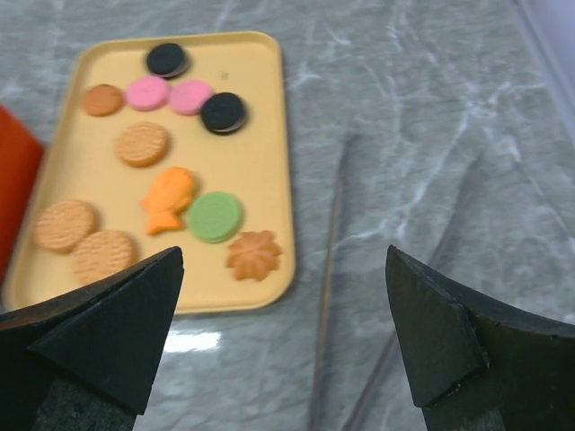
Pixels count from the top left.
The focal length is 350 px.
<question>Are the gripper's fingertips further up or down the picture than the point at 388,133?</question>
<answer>down</answer>
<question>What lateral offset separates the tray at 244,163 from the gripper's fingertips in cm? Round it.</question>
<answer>4 to the left</answer>
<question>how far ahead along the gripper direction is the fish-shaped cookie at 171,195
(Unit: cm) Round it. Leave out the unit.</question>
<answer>12</answer>
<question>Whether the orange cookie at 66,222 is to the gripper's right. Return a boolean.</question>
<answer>false</answer>
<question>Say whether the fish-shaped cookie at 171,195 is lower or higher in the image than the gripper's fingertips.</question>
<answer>higher</answer>
